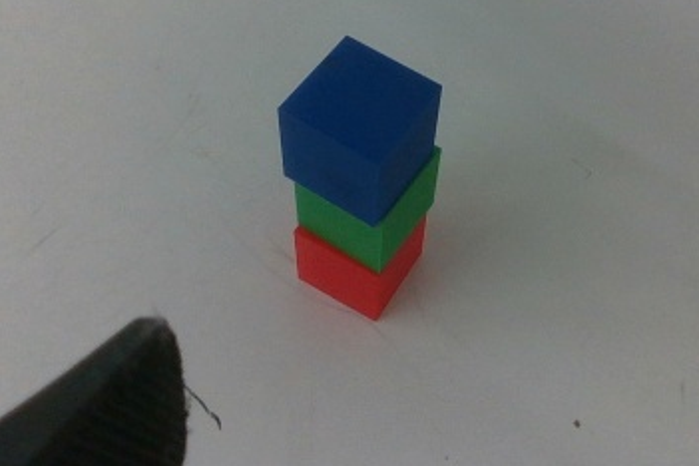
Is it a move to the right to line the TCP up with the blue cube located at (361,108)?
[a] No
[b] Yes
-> [a] No
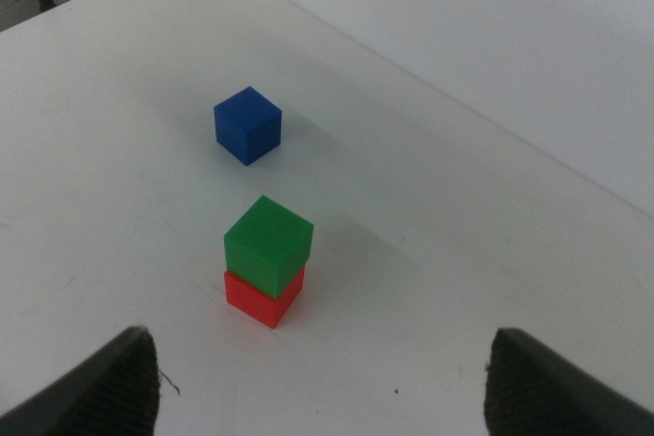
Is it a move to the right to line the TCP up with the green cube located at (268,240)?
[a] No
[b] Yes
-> [a] No
